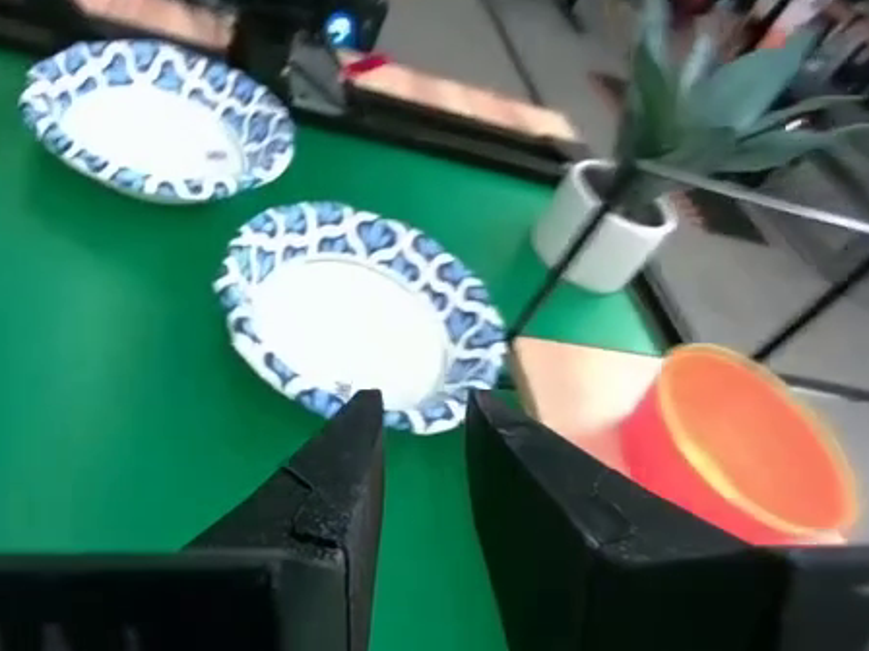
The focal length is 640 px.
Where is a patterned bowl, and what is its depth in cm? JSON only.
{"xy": [160, 123], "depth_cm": 49.0}
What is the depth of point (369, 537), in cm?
7.8
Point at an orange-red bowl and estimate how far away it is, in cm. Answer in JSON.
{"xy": [734, 452], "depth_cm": 37.8}
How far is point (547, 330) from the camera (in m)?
0.492
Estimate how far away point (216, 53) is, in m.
0.586
